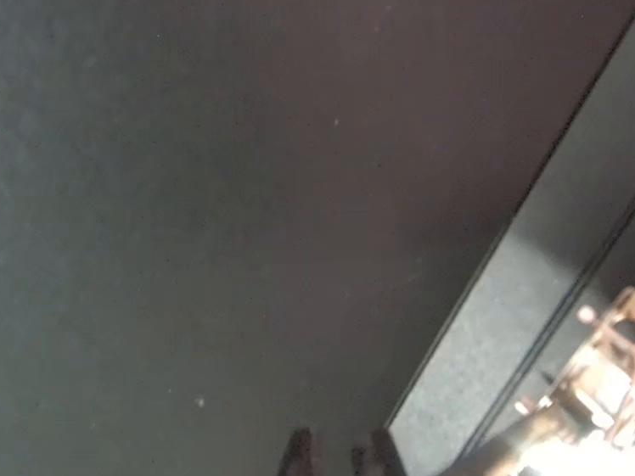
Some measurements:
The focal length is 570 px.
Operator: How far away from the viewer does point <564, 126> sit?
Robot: 120 mm.
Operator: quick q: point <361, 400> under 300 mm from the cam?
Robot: Yes.
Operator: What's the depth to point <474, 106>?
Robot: 116 mm.
